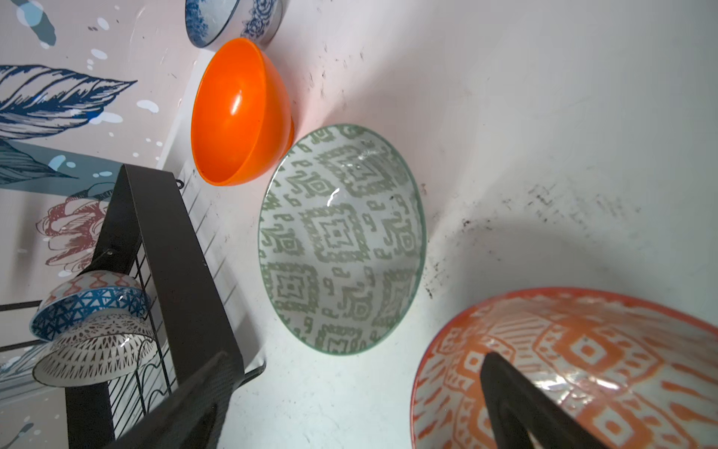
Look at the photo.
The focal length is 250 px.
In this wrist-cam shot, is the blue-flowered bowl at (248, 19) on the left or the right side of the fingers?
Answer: I'd say left.
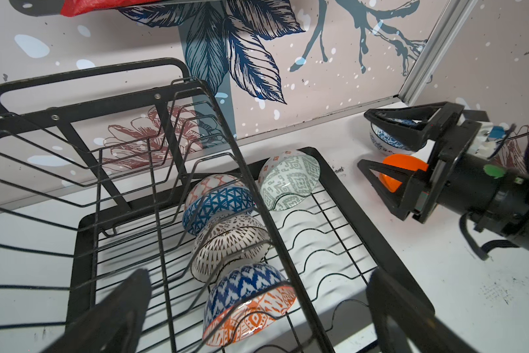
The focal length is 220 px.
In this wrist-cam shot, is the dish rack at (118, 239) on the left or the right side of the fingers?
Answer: I'd say left.
